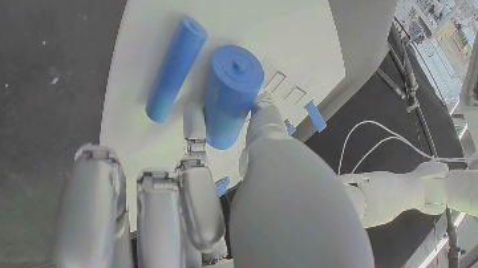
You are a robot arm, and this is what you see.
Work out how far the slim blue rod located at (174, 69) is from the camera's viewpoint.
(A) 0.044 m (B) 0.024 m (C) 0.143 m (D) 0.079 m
D

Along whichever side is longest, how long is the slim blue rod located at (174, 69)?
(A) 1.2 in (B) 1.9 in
B

